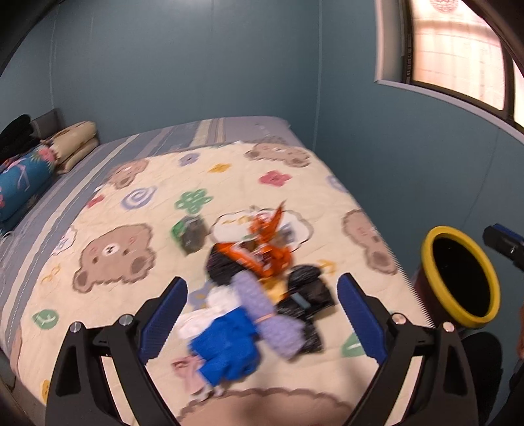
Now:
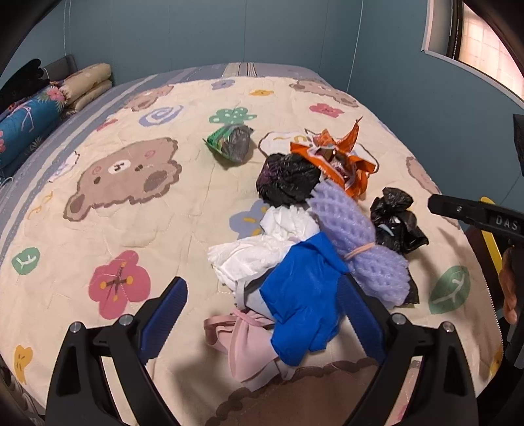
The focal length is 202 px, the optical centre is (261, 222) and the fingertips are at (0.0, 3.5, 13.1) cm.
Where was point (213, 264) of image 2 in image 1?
[176, 328]
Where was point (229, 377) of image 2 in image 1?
[185, 393]
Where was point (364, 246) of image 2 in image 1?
[265, 316]
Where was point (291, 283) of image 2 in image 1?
[209, 342]
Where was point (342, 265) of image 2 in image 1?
[250, 328]
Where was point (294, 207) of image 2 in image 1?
[228, 287]
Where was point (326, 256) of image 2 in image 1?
[237, 324]
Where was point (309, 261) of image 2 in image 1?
[223, 328]
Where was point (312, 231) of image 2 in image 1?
[237, 305]
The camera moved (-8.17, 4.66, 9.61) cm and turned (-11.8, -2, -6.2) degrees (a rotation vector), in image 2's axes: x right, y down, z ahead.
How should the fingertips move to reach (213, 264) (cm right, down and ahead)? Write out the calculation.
Same point in image 1: (176, 328)
Lens distortion: too large to triangulate
Depth ≈ 17.3 cm
Right of the camera ≈ -4.3 cm
Down from the camera ≈ 3.7 cm
Offset = (right, down, depth) - fingertips = (-4.3, 3.7, 17.3) - (0.0, 3.5, 13.1) = (-4.3, 0.2, 4.2) cm
Between the fingers? no
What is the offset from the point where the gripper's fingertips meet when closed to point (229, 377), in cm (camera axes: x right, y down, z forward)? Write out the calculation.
Same point in image 1: (185, 393)
Lens distortion: too large to triangulate
Depth ≈ 11.6 cm
Right of the camera ≈ -2.4 cm
Down from the camera ≈ 11.5 cm
Offset = (right, down, depth) - fingertips = (-2.4, 11.5, 11.6) - (0.0, 3.5, 13.1) = (-2.4, 8.0, -1.5) cm
Between the fingers? no
